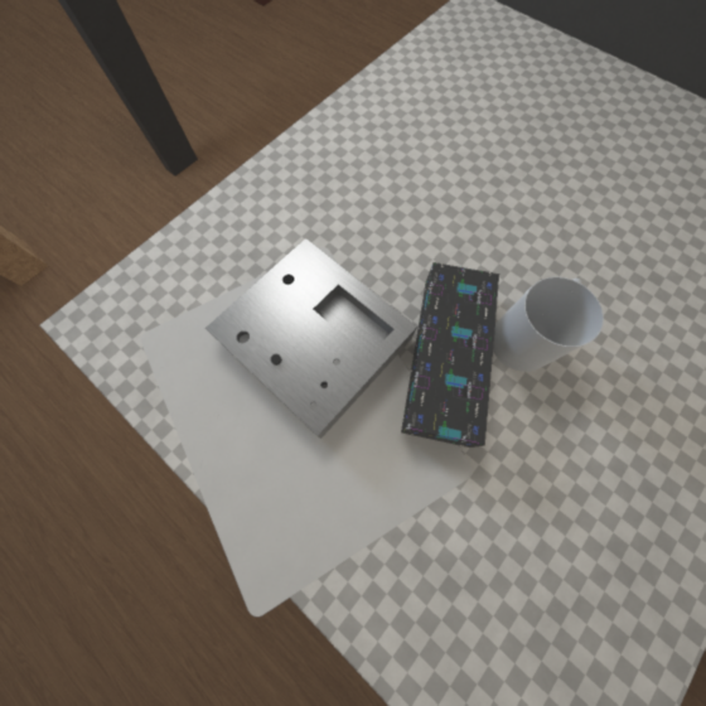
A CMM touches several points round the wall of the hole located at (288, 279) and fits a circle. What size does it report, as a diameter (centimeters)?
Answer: 2 cm
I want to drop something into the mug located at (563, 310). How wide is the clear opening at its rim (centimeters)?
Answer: 9 cm
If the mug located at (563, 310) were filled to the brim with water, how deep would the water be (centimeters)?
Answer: 11 cm
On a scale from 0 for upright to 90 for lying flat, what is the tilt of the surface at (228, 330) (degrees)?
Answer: 90°
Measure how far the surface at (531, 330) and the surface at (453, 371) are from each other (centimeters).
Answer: 10 cm
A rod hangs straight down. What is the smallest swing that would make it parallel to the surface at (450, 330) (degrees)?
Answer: 90°
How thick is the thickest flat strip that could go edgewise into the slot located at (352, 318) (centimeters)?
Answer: 5 cm
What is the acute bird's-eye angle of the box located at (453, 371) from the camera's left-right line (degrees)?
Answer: 78°
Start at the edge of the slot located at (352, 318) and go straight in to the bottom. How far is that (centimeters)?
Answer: 3 cm
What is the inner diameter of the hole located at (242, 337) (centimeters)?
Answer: 2 cm
